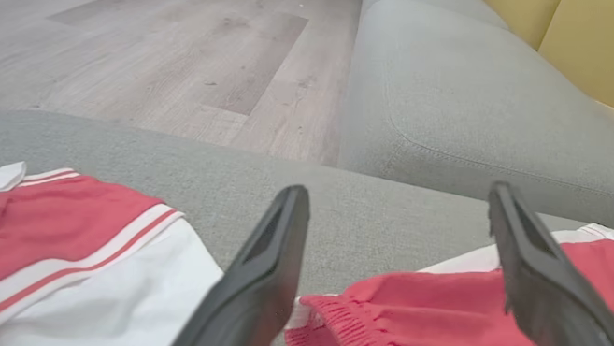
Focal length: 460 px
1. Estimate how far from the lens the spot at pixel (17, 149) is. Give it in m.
About 0.376 m
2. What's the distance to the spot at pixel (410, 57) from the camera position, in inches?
About 34.7 in
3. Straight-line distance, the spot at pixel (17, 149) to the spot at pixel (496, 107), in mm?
About 625 mm
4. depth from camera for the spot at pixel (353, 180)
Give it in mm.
About 428 mm
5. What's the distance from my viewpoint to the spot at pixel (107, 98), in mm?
About 1223 mm
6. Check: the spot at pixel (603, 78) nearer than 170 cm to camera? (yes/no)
Yes
